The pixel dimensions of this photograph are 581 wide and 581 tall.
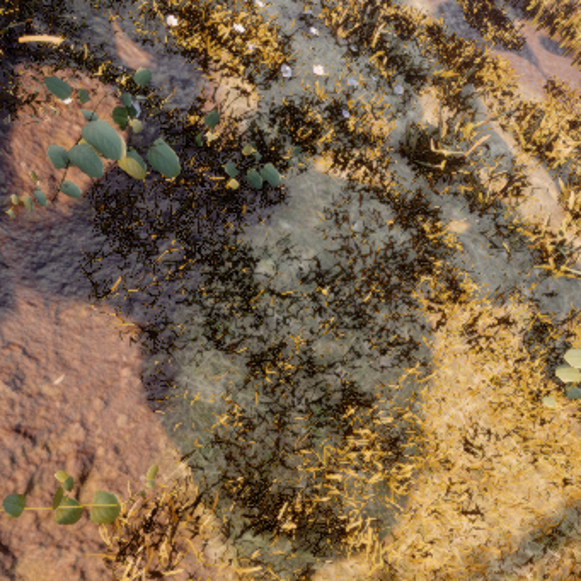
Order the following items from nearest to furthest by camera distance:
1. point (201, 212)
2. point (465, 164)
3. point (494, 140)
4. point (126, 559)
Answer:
point (126, 559) < point (201, 212) < point (465, 164) < point (494, 140)

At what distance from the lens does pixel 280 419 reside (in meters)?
7.84

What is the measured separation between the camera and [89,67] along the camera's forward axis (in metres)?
8.92

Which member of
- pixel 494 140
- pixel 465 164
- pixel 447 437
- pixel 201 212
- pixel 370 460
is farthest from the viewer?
pixel 494 140

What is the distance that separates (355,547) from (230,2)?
11786 millimetres

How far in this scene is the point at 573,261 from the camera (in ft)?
41.7

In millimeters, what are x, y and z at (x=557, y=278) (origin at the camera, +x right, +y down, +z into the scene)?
(5942, -253, 12141)

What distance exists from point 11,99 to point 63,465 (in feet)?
16.3

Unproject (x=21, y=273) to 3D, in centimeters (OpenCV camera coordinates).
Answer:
(-375, -23, 759)

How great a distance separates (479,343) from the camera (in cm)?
994

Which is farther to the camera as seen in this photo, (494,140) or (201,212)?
(494,140)

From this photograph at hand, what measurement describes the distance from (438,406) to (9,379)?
6.43 m

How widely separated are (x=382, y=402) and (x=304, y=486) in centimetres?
198

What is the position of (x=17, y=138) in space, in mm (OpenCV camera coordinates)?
(-4144, -2297, 8298)

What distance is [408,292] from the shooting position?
399 inches

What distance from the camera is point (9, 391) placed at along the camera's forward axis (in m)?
6.56

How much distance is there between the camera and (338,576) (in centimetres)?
647

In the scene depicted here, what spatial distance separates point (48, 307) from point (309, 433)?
13.6ft

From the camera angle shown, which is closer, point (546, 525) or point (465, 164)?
point (546, 525)

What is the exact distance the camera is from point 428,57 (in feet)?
51.2

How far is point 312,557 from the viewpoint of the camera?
21.5 feet

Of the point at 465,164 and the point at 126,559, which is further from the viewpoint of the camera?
the point at 465,164

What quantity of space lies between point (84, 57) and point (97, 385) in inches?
217
